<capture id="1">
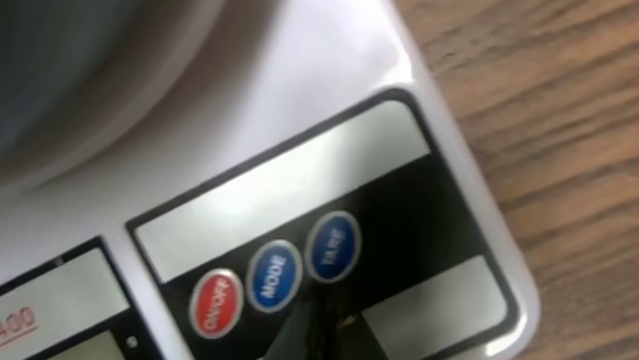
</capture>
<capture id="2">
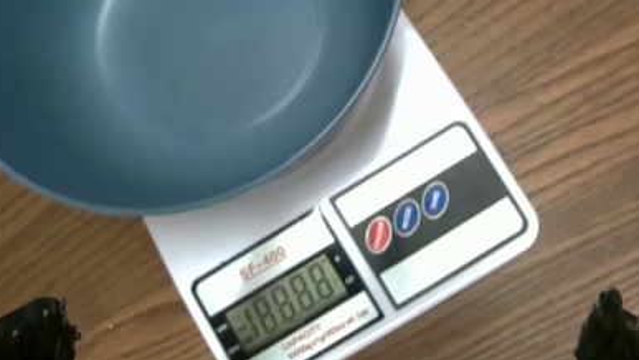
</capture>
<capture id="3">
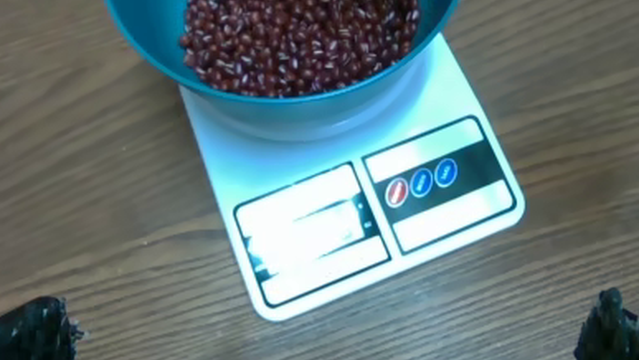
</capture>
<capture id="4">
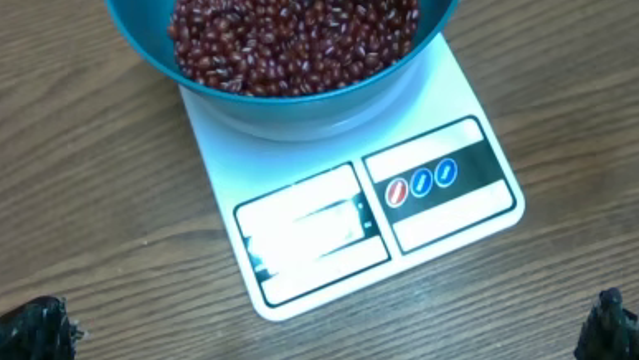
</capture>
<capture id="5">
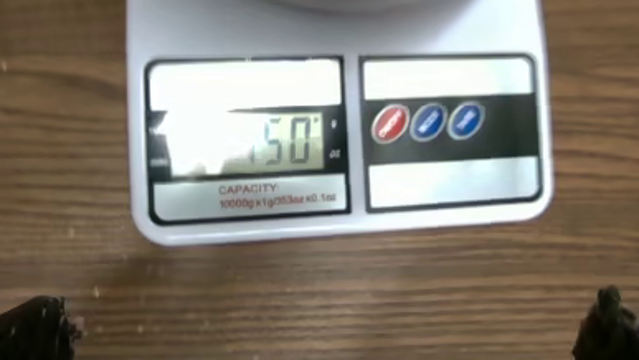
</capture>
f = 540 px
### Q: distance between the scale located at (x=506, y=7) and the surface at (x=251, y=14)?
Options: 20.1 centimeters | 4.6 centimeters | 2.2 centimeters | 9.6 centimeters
9.6 centimeters

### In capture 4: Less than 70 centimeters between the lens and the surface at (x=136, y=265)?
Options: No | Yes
Yes

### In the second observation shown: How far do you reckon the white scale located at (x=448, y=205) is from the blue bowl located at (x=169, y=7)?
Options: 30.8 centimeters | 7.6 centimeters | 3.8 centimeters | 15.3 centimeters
15.3 centimeters

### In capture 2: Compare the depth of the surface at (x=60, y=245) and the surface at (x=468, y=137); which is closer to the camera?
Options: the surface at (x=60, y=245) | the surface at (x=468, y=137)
the surface at (x=468, y=137)

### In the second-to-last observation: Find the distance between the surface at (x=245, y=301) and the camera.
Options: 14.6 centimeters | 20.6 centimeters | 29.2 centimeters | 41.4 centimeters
29.2 centimeters

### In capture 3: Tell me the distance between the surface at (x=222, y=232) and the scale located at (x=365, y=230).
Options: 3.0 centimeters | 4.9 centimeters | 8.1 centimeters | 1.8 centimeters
8.1 centimeters

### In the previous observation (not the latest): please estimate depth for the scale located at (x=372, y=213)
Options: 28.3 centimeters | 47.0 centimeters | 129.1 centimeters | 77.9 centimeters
28.3 centimeters

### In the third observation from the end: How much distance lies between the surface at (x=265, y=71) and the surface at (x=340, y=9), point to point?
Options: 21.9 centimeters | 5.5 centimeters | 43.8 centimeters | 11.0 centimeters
5.5 centimeters

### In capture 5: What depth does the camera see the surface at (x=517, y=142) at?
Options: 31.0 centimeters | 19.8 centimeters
19.8 centimeters

